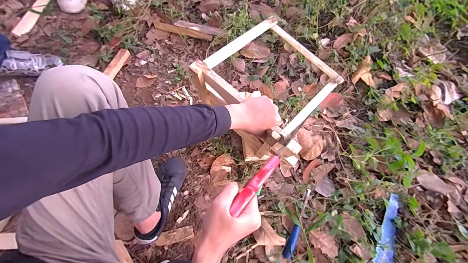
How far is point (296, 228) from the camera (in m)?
0.661
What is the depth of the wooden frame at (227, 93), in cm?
53.4
